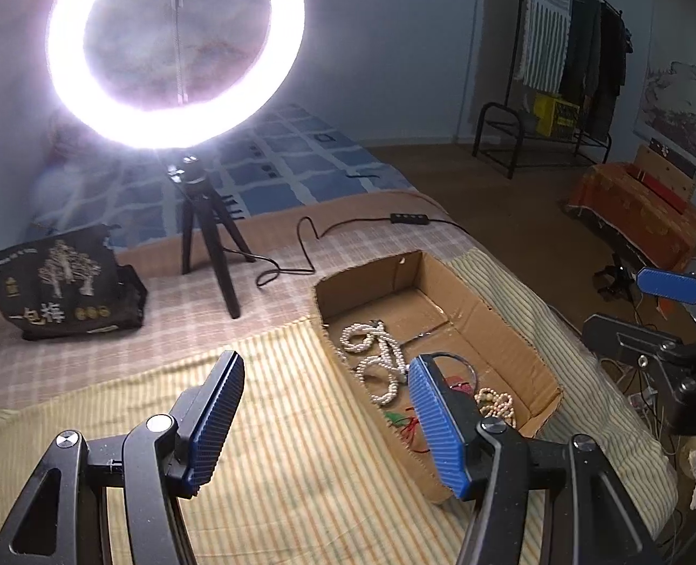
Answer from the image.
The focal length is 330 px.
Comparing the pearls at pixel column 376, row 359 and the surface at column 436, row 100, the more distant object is the surface at column 436, row 100.
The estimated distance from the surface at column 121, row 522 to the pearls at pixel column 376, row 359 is 32 centimeters.
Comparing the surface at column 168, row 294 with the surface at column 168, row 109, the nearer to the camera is the surface at column 168, row 109.
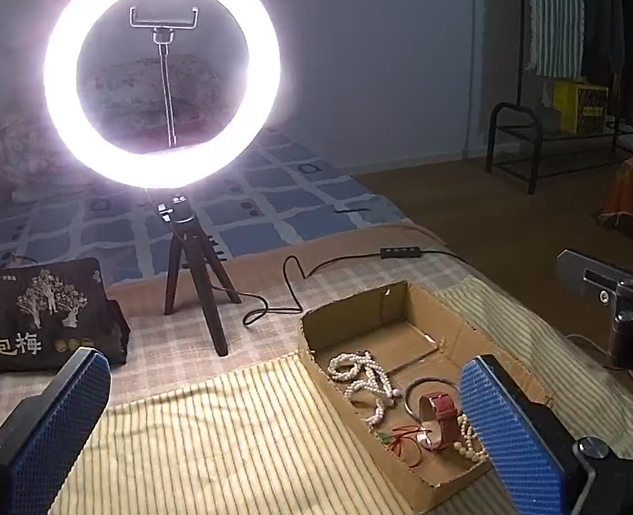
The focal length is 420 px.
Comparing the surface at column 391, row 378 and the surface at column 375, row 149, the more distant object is the surface at column 375, row 149.
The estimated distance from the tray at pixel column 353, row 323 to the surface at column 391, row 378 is 9 centimeters.
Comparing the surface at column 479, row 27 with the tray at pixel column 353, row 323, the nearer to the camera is the tray at pixel column 353, row 323.
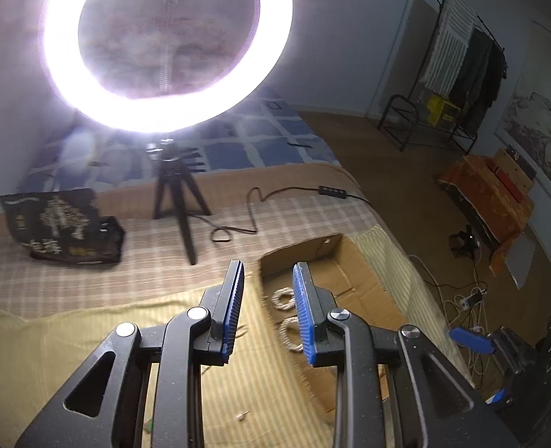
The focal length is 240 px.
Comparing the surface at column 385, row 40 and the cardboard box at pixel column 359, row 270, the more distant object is the surface at column 385, row 40.
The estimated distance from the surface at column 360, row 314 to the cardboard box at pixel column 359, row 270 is 8 centimeters.
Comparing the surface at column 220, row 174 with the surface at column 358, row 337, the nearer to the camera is the surface at column 358, row 337.
